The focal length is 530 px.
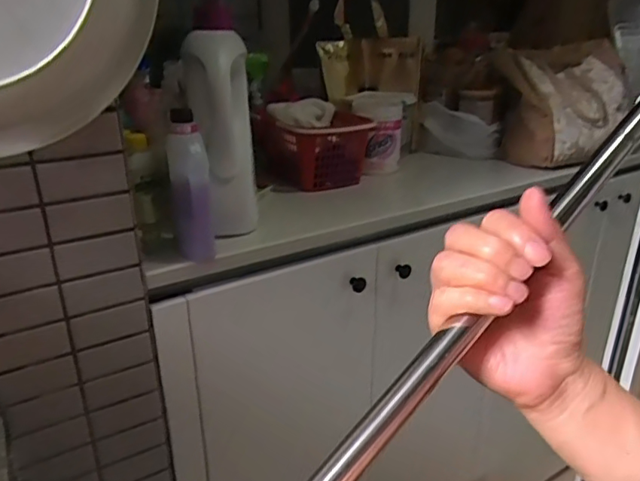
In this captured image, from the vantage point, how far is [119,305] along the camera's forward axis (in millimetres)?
683

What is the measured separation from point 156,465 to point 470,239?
2.242 ft

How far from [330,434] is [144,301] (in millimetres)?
406

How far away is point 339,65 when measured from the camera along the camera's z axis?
1186mm

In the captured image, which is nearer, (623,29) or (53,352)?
(53,352)

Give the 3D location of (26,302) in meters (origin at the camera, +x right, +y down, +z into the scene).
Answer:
(-0.343, 0.073, 0.620)

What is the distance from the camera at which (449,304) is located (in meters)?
0.287

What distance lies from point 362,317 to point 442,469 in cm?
60.2

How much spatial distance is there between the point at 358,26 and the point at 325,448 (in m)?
0.914

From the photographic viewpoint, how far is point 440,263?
294 mm

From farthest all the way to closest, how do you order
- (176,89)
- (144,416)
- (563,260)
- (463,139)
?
(463,139) → (176,89) → (144,416) → (563,260)

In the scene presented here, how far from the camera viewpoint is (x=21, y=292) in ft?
2.015

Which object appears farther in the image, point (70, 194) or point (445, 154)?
point (445, 154)

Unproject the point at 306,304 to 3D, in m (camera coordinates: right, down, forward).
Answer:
(-0.022, 0.102, 0.849)

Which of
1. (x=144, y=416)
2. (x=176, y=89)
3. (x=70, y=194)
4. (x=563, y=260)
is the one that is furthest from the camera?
(x=176, y=89)

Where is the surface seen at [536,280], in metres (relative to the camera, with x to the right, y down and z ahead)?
(0.122, 0.022, 0.298)

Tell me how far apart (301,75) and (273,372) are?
0.698m

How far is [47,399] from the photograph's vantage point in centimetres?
66.7

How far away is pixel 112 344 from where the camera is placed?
2.285 feet

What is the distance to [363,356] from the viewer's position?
90.4cm

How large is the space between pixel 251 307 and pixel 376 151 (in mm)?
449

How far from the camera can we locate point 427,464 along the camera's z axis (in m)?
1.275

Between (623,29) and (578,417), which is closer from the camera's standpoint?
(578,417)
